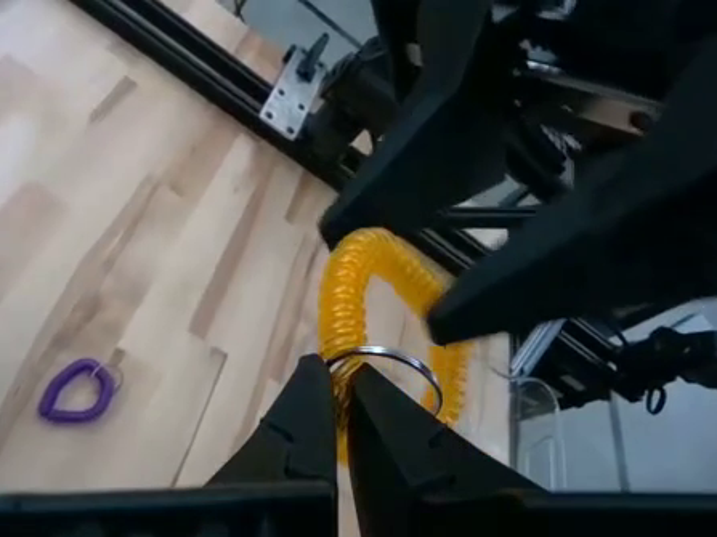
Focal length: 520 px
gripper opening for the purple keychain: 2.0 inches
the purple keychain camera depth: 15.2 inches
